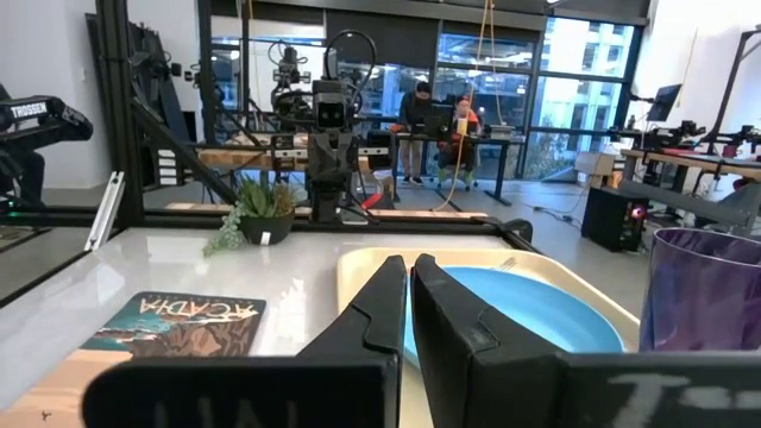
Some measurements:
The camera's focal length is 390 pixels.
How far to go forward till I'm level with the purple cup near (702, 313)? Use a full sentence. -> Counting only the direction the gripper points, the purple cup near (702, 313) is ahead of the jaw tips by 15.6 cm.
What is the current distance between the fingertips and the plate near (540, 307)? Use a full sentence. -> From the fingertips, the distance to the plate near (540, 307) comes to 44.1 cm.
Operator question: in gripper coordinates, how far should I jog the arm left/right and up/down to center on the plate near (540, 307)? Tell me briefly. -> The gripper should go 19.5 cm right and 23.0 cm down.
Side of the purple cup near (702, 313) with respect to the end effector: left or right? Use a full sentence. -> With the gripper as reference, the purple cup near (702, 313) sits to the right.
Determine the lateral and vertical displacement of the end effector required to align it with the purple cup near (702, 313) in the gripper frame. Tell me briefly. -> You'd move 24.0 cm right and 12.2 cm down.
